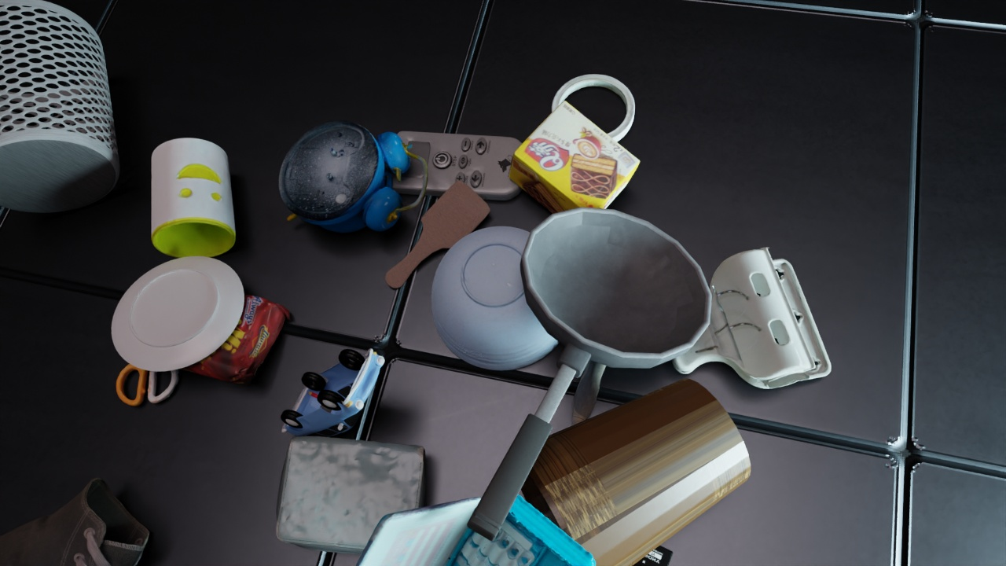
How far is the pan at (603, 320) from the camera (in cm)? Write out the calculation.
Edges: (468, 525), (710, 292)
True size parallel to the image plane ≈ 28.0 cm
Size in the image = √((710 − 468)² + (525 − 292)²) = 336 px
Focal length ≈ 720 px
Depth = focal length × true size ÷ size in the image = 720 × 28.0 ÷ 336 = 60.0 cm
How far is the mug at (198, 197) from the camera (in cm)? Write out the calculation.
Edges: (193, 138), (193, 256)
True size parallel to the image plane ≈ 12.8 cm
Size in the image = 256 − 138 = 118 px
Depth = focal length × true size ÷ size in the image = 720 × 12.8 ÷ 118 = 78.1 cm
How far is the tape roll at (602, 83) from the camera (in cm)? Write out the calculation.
Edges: (560, 87), (633, 122)
True size parallel to the image plane ≈ 9.2 cm
Size in the image = √((633 − 560)² + (122 − 87)²) = 81 px
Depth = focal length × true size ÷ size in the image = 720 × 9.2 ÷ 81 = 81.8 cm
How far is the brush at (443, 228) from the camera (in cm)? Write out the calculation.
Edges: (477, 194), (387, 284)
True size parallel to the image plane ≈ 13.6 cm
Size in the image = √((477 − 387)² + (284 − 194)²) = 127 px
Depth = focal length × true size ÷ size in the image = 720 × 13.6 ÷ 127 = 77.1 cm
